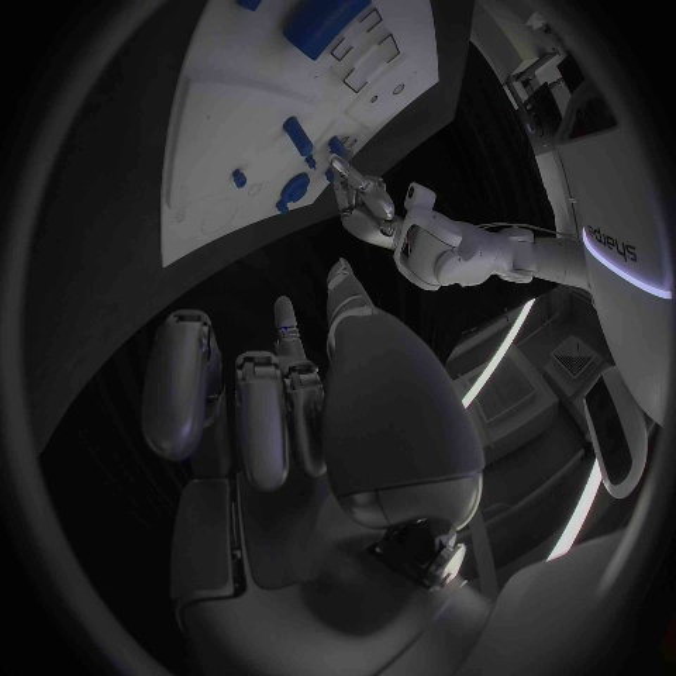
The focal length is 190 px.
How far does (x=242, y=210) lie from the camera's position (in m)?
0.257

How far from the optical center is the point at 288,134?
160mm

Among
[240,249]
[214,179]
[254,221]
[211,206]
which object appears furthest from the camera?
[240,249]

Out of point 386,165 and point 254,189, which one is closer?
point 254,189

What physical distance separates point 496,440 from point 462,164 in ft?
7.131

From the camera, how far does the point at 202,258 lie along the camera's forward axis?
282 mm

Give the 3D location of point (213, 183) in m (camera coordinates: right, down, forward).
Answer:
(-0.126, -0.129, 0.149)

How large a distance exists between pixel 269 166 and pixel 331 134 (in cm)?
10.9

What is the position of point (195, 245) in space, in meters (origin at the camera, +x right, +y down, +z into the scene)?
(-0.209, -0.112, 0.228)

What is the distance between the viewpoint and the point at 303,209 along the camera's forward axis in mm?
463

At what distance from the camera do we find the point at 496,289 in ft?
3.373

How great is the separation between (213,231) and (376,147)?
403 millimetres

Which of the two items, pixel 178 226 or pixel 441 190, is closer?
pixel 178 226

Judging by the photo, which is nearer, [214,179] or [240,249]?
[214,179]

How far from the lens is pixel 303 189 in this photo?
30.9 centimetres

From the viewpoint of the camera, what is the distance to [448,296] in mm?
1115

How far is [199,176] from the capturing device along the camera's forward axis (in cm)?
12.6

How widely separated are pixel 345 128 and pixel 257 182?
6.13 inches

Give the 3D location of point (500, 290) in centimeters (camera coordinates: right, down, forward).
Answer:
(120.7, -27.4, 103.8)

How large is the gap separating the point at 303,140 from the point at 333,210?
57.0cm

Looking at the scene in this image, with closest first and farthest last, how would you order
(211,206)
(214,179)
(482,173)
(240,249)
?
(214,179)
(211,206)
(240,249)
(482,173)

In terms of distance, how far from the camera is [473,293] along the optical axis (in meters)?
1.075

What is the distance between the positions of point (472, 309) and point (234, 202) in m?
1.437
